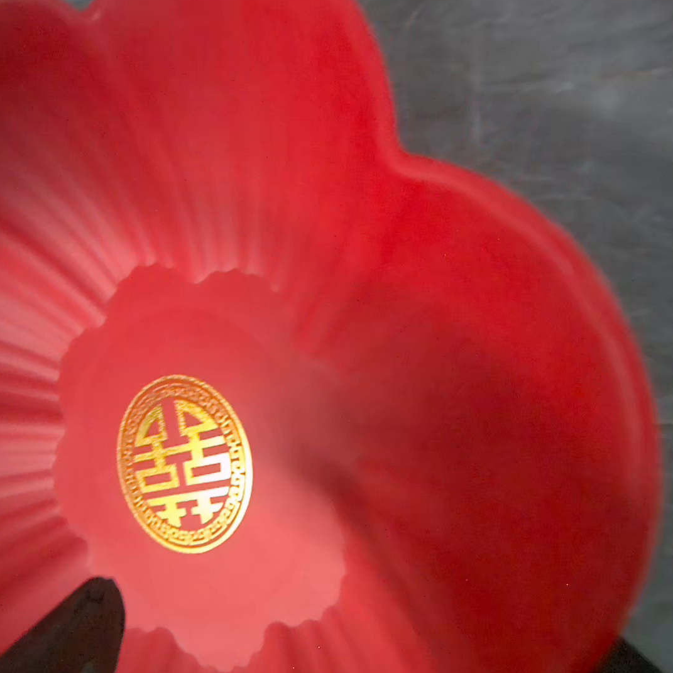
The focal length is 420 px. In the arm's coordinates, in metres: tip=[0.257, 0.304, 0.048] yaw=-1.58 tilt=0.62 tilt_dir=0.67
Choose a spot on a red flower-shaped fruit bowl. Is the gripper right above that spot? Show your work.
Red flower-shaped fruit bowl: pixel (218, 359)
Where the gripper would land: (355, 539)
Offset right in the picture ≈ -0.049 m
Offset up in the picture ≈ 0.050 m
Picture right, in the arm's axes = (cos(yaw), sin(yaw)) = (cos(-1.58), sin(-1.58)) = (-0.009, -1.000)
Picture up, in the arm's axes = (-sin(yaw), cos(yaw)) = (1.000, -0.009)
Move = offset right × picture right + offset up × picture up = -0.049 × (-0.009, -1.000) + 0.050 × (1.000, -0.009) = (0.050, 0.049) m
New position = tip + move = (0.257, 0.304) + (0.050, 0.049) = (0.307, 0.353) m
Distance to move = √(0.050² + 0.049²) = 0.070 m
Lined up (within 0.02 m)? 0.070 ≥ 0.02, so no
